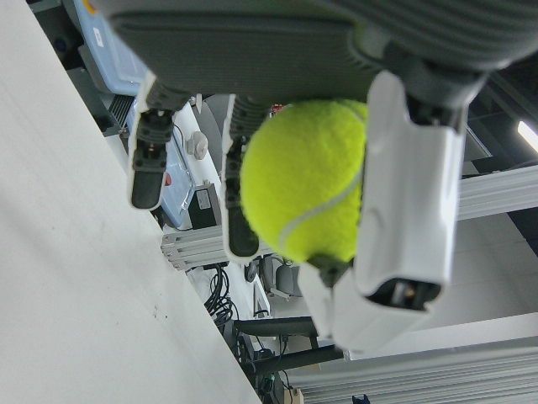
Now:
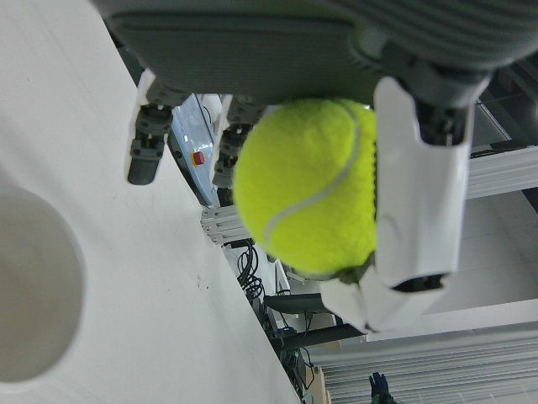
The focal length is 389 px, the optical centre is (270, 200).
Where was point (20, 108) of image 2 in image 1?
out of view
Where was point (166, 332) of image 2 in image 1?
[112, 369]
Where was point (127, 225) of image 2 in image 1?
[68, 257]
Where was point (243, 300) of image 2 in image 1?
[210, 327]
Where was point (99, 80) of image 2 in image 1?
[42, 104]
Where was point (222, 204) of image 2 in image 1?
[193, 226]
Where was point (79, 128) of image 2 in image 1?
[12, 156]
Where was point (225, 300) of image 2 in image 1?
[188, 328]
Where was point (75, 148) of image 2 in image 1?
[5, 178]
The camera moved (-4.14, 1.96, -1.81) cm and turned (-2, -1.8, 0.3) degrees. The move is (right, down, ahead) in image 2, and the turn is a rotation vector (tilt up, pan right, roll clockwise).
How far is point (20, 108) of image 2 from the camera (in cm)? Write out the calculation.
Match in image 1: out of view, so can't triangulate
Depth by eye: about 32.3 cm
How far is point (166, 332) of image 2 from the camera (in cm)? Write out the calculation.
Match in image 1: (112, 369)
Lens distortion: small
Without the rotation = (112, 369) rotated by (2, 1.8, -0.3) degrees = (129, 352)
Shift in x = 129 - 166 = -37 px
Pixels from centre = 129 - 270 = -141 px
Depth = (focal length * move right - pixels from centre * move ahead) / shift = (389 * (-4.14) - (-141) * (-1.81)) / (-37) = (-1610.46 - 255.21) / (-37) = -1865.67 / (-37) = 50.4 cm
